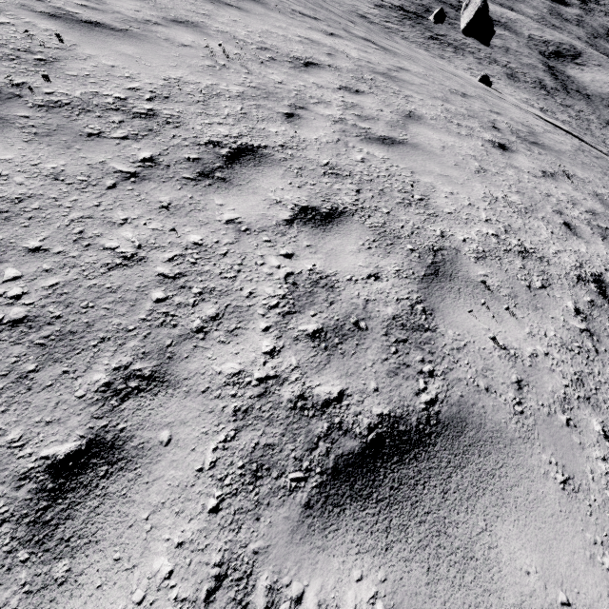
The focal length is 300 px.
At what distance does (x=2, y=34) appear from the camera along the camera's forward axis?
10.1 feet

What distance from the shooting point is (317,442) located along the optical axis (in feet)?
4.99

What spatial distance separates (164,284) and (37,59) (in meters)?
3.12

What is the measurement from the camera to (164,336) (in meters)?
1.67

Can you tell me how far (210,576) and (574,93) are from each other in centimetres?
7568

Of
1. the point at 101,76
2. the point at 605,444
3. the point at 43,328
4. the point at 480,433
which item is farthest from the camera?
the point at 101,76

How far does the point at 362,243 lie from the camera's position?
2633mm

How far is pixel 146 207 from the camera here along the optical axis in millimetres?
2209

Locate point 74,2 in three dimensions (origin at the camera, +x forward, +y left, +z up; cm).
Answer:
(420, 317, 416)

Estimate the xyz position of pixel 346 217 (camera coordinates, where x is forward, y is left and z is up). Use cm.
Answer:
(280, -39, 80)

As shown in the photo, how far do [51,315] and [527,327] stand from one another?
3.28 meters

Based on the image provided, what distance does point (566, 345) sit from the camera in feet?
8.24

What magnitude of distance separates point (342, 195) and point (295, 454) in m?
2.40

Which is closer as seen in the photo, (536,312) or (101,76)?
(536,312)

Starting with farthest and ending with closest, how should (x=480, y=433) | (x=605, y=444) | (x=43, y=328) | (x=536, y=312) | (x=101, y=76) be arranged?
1. (x=101, y=76)
2. (x=536, y=312)
3. (x=605, y=444)
4. (x=480, y=433)
5. (x=43, y=328)

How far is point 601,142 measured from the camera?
35.3 meters

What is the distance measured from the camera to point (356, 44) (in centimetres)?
859

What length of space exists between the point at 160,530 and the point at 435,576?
116 cm

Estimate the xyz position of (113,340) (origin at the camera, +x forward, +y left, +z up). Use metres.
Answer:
(1.58, 0.99, -0.19)

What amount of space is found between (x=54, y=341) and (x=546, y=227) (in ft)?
17.0

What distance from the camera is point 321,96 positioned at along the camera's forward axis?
471cm

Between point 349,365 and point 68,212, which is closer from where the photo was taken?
point 349,365

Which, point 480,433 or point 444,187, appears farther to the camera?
point 444,187
